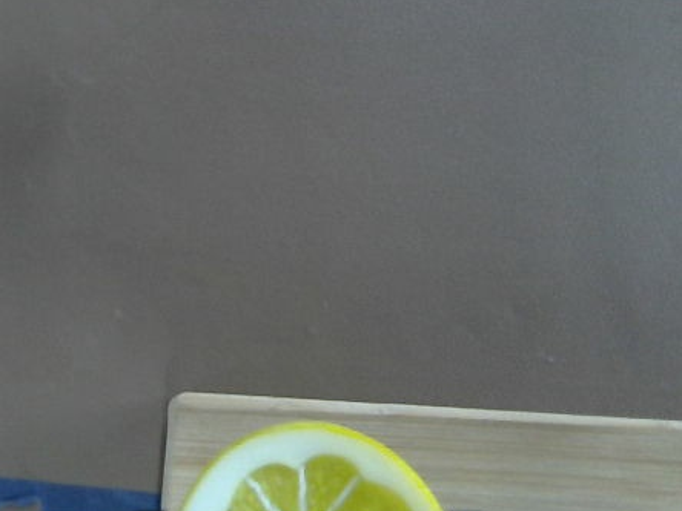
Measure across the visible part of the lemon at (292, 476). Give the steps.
Physical size ≈ 4.3 cm
Edge pixels: (198, 476), (420, 476)
Apparent size = 420 − 198 = 222 px
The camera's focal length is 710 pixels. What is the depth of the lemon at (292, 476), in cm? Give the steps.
Distance from the camera = focal length × physical size ÷ apparent size = 710 × 4.3 ÷ 222 = 13.8 cm
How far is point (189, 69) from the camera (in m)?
0.264
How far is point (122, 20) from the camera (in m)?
0.271
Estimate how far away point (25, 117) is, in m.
0.264
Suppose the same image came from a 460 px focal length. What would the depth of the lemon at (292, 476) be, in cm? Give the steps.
Distance from the camera = focal length × physical size ÷ apparent size = 460 × 4.3 ÷ 222 = 8.9 cm
